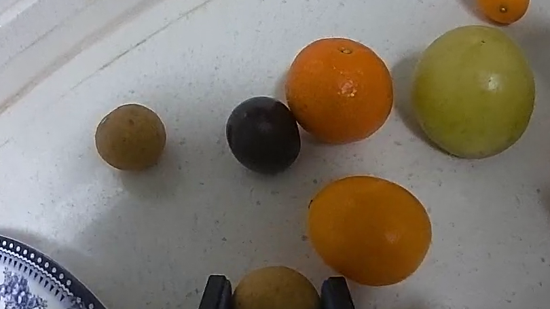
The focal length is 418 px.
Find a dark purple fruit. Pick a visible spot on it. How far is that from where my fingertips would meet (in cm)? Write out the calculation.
Where the fingertips would meet: pixel (275, 291), depth ≈ 13.1 cm
Dark purple fruit: pixel (263, 134), depth ≈ 14.1 cm
Ahead = object depth − fingertip depth = 14.1 − 13.1 = 1.0 cm
Right of the fingertips ≈ -0.4 cm
Down from the fingertips ≈ -5.1 cm
Distance = √(ahead² + right² + down²) = √(1.0² + (-0.4)² + (-5.1)²) = 5.2 cm
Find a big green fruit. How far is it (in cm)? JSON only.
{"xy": [474, 87], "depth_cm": 12.3}
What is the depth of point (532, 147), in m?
0.150
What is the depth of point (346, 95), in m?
0.138
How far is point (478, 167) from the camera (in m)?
0.148
